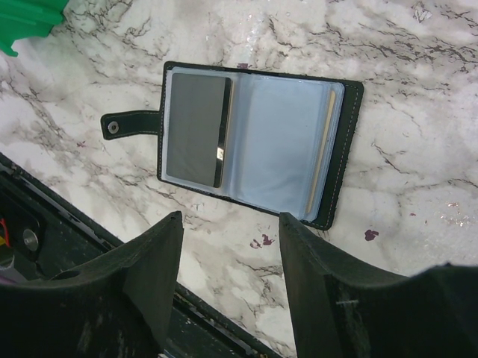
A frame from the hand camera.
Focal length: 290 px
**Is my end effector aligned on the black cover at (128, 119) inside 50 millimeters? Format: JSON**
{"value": false}

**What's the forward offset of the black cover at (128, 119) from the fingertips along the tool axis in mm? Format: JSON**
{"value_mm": 114}

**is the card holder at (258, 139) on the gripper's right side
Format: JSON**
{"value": true}

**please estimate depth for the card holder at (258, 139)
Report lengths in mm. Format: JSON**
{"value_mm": 213}

